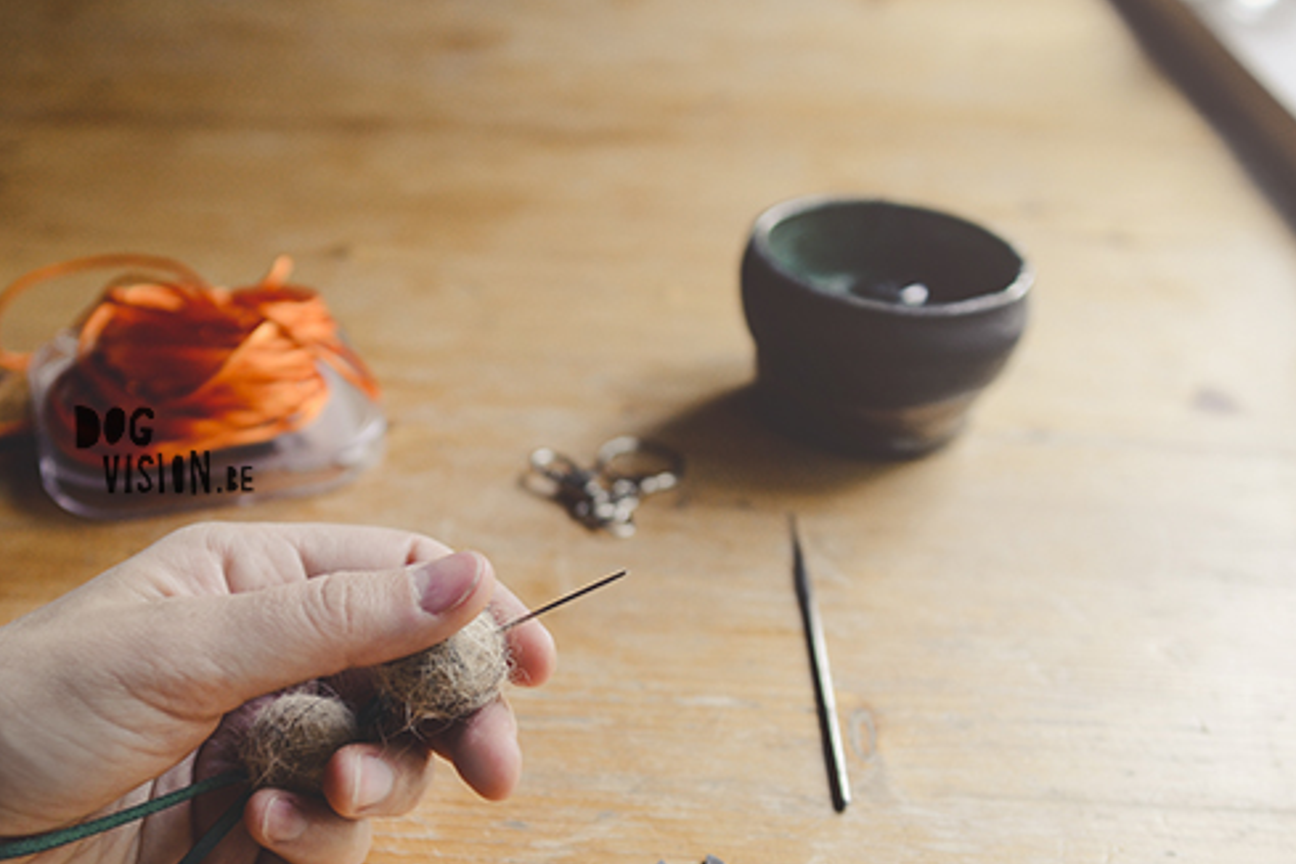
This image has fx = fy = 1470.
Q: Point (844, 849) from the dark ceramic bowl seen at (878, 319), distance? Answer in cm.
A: about 15.7 cm
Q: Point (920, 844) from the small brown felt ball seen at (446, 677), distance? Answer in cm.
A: about 12.2 cm
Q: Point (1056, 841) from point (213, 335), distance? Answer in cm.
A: about 26.9 cm
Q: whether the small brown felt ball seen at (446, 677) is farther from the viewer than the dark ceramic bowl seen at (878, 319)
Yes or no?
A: no
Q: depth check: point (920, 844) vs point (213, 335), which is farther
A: point (213, 335)
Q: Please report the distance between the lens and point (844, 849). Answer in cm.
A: about 33.6 cm
